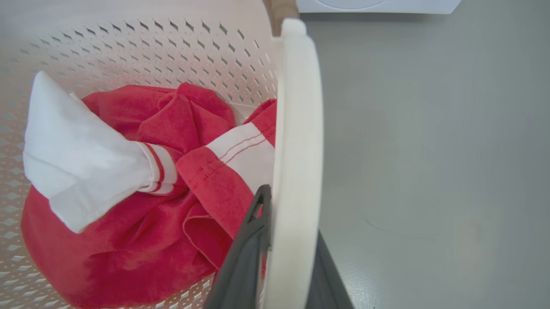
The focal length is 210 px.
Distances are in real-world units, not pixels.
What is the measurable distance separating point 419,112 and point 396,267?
0.161 m

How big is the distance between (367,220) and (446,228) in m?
0.073

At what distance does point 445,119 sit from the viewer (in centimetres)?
21.2

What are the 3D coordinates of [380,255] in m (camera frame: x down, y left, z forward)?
(0.084, -0.105, 0.209)

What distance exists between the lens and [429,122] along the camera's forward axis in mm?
215

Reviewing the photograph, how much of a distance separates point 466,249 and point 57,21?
0.410m

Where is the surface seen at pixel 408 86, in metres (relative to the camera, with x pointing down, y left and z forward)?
(-0.091, -0.142, 0.223)

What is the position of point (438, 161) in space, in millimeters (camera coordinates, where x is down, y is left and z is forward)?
(-10, -164, 209)

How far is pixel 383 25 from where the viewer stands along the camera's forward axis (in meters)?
0.233

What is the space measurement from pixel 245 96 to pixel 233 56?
0.120 feet

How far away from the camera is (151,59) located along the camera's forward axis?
0.196 m

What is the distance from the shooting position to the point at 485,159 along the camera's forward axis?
0.652 ft

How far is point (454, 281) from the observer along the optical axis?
192 mm

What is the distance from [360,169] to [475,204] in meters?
0.111

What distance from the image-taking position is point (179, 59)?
0.642 ft

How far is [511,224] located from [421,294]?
10.7 centimetres

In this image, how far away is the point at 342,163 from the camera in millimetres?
218

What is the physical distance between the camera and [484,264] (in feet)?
0.618
